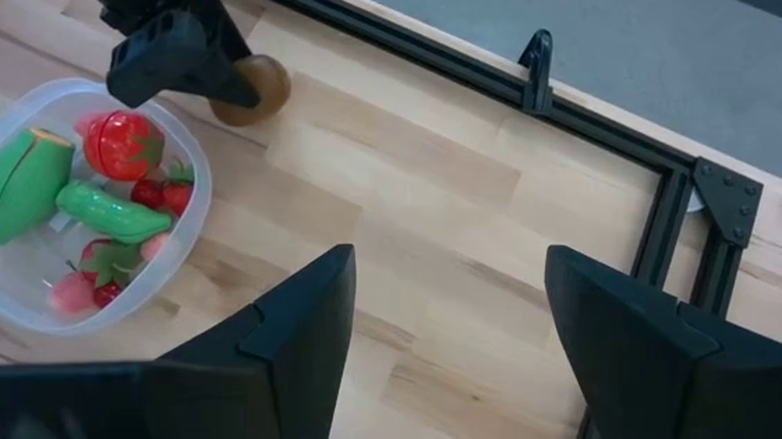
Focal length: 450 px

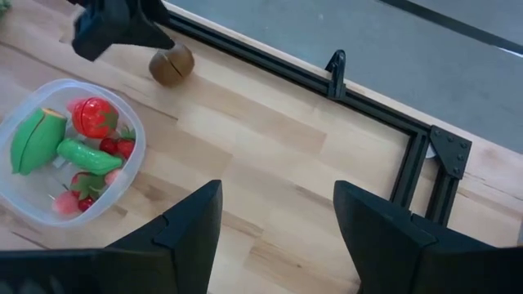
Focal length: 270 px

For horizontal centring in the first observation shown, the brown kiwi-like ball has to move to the right.
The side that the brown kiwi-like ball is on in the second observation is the left.
